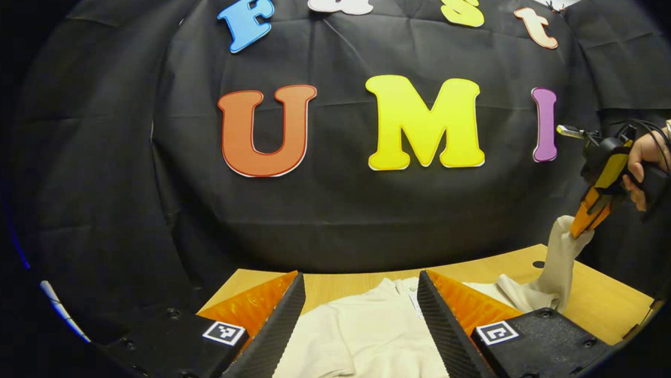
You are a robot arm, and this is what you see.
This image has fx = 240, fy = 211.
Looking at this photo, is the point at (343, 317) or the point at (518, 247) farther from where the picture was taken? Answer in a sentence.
Between the point at (343, 317) and the point at (518, 247), the one lying at greater depth is the point at (518, 247).
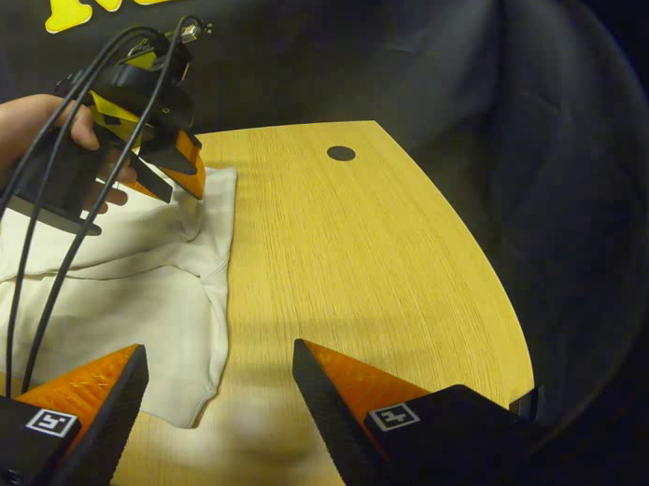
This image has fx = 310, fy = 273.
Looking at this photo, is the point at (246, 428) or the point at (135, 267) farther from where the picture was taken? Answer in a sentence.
Between the point at (246, 428) and the point at (135, 267), the one lying at greater depth is the point at (135, 267).
